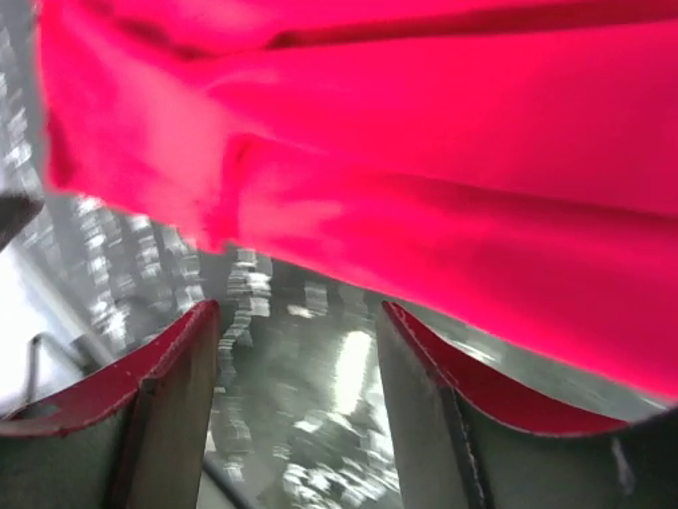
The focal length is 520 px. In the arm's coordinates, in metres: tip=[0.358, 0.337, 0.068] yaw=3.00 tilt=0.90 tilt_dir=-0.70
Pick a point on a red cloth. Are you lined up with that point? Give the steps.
Red cloth: pixel (455, 116)
Spot straight below the gripper: (397, 259)
Gap right in the picture ≈ 0.017 m
Gap up in the picture ≈ 0.051 m
Picture right, in the arm's axes = (cos(yaw), sin(yaw)) = (cos(3.00), sin(3.00)) = (-0.990, 0.141)
Picture up, in the arm's axes = (-sin(yaw), cos(yaw)) = (-0.141, -0.990)
Move = gap right × picture right + gap up × picture up = 0.017 × (-0.990, 0.141) + 0.051 × (-0.141, -0.990) = (-0.024, -0.048) m
New position = tip + move = (0.358, 0.337) + (-0.024, -0.048) = (0.334, 0.289) m
Distance to move = √((-0.024)² + (-0.048)²) = 0.054 m
Lined up (within 0.02 m)? 0.054 ≥ 0.02, so no
